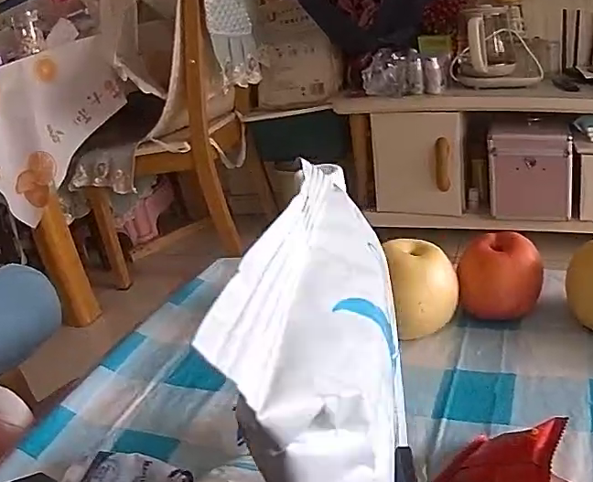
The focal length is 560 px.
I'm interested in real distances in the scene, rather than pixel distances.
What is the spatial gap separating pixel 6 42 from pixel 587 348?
159.3cm

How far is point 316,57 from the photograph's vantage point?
5.263 ft

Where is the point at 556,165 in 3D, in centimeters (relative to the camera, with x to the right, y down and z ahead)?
(64.1, -20.6, 128.9)

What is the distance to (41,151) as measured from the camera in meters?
1.343

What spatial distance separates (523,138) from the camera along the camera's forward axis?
1.307 metres

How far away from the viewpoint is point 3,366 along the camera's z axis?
0.725 m

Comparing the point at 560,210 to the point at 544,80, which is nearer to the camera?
the point at 560,210

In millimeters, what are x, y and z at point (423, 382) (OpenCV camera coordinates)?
(93, 104, 398)

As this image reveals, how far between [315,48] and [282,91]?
0.163m

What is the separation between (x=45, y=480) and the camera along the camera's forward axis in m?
0.206

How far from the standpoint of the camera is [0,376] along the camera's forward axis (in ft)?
2.390

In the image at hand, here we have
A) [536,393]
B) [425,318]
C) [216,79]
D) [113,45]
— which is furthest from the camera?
[216,79]

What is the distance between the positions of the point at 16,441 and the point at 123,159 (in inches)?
47.04

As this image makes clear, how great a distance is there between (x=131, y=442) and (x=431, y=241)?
1319 millimetres

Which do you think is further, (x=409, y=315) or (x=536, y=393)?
(x=409, y=315)

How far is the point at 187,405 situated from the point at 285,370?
1.181ft

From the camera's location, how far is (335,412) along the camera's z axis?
0.083m

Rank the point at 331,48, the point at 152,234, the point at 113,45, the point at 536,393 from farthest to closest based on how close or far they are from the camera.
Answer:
1. the point at 152,234
2. the point at 331,48
3. the point at 113,45
4. the point at 536,393

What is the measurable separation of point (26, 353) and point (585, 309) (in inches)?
29.60

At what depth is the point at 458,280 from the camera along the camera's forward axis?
1.465 ft

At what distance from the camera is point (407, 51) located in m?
1.438

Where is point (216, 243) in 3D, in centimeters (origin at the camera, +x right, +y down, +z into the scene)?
(-27.3, 0.6, 190.8)

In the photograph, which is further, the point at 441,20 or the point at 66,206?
the point at 66,206
